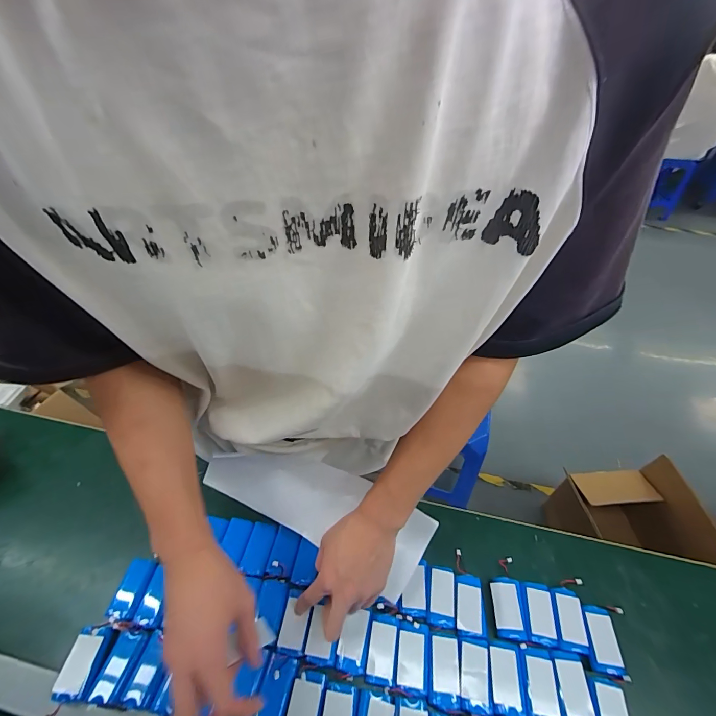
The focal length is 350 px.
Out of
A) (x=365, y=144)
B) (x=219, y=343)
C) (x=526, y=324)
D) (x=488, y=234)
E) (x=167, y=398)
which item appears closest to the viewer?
(x=365, y=144)

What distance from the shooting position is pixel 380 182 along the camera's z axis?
184 millimetres

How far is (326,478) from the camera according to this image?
46.5 centimetres

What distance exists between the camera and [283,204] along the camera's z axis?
193mm

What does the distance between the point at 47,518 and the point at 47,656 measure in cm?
19.1

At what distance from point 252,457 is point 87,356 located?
221 millimetres

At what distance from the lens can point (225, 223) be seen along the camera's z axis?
195 millimetres

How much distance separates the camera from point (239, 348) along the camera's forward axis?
0.284 metres

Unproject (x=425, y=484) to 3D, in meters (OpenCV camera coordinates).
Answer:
(0.075, 0.141, 0.393)

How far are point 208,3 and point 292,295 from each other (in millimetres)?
140

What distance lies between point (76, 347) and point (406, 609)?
47.2cm

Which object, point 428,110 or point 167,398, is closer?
point 428,110

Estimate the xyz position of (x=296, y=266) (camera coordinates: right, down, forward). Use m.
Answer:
(-0.039, -0.058, 0.223)

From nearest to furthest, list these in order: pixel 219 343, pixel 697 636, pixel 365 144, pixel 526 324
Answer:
1. pixel 365 144
2. pixel 219 343
3. pixel 526 324
4. pixel 697 636

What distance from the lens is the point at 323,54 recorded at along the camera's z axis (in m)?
0.147

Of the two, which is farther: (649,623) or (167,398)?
(649,623)

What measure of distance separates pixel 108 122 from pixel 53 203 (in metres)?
0.059

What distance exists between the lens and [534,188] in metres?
0.206

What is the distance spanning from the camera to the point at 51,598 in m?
0.462

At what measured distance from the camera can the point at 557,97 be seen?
17.7 centimetres

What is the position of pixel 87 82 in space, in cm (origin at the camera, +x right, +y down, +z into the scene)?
(-11.4, -11.6, 14.9)

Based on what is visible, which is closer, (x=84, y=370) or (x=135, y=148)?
(x=135, y=148)

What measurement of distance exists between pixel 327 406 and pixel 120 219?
0.194 meters
